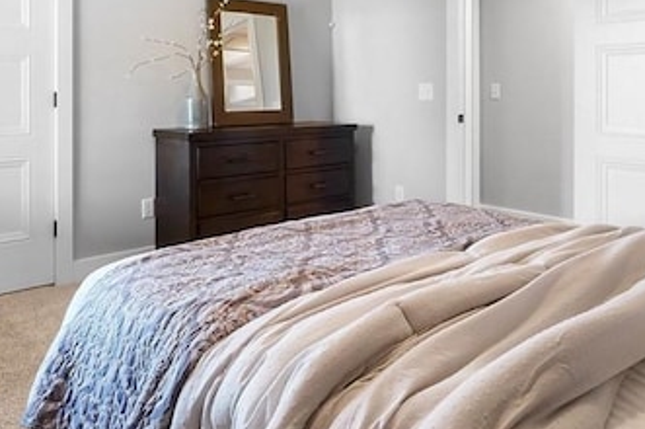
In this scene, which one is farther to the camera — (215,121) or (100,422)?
(215,121)

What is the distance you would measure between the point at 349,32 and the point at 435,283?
3.65 meters

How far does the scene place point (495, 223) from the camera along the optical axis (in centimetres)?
227

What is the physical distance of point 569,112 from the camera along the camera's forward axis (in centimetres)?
514

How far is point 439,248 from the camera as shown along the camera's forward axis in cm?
190

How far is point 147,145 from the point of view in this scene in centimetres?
391

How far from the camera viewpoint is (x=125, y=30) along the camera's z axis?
12.2 ft

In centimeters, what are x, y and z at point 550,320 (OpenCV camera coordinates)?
(43, 20, 128)

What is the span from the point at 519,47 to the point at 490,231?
370 centimetres

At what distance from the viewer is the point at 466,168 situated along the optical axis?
414 centimetres

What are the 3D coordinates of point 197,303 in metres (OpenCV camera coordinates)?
(-0.27, 0.19, 1.40)

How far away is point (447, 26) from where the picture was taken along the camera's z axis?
161 inches

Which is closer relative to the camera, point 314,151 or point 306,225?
point 306,225

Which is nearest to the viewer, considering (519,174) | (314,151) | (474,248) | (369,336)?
(369,336)

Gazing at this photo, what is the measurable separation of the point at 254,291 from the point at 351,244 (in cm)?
56

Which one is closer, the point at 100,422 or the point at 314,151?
the point at 100,422

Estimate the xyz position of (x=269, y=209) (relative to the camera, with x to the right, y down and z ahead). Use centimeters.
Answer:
(-34, -4, 407)

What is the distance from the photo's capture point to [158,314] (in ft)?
4.62

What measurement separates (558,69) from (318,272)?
4.23m

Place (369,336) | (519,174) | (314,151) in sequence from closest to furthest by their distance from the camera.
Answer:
(369,336), (314,151), (519,174)

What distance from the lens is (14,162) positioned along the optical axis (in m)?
3.38

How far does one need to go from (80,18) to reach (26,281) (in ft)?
4.92

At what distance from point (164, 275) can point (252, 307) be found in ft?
1.16
